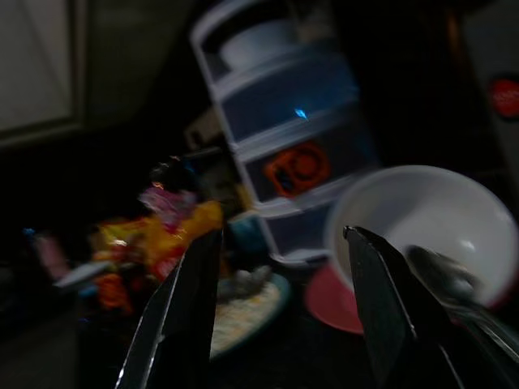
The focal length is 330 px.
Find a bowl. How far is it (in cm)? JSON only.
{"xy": [249, 52], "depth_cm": 49.3}
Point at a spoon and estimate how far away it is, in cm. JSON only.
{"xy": [455, 284], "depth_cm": 26.0}
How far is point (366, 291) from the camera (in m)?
0.092
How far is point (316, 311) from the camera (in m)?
0.355
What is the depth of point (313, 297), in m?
0.382
